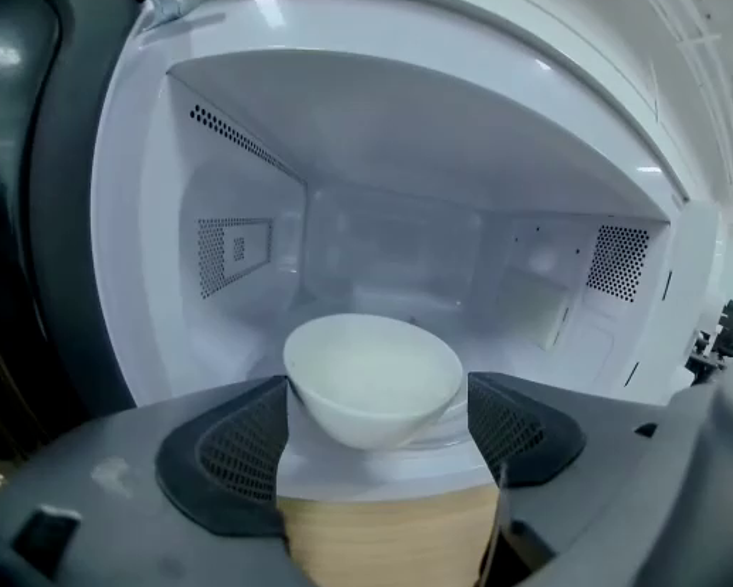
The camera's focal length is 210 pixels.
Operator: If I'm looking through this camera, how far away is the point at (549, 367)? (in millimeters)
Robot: 177 millimeters.
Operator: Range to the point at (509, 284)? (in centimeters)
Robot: 25 centimeters.
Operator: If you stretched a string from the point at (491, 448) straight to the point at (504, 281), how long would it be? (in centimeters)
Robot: 25 centimeters.
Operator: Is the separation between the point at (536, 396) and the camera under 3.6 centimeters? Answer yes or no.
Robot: No.
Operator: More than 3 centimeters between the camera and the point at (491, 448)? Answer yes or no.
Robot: Yes.
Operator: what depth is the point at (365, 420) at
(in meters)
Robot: 0.07 meters.
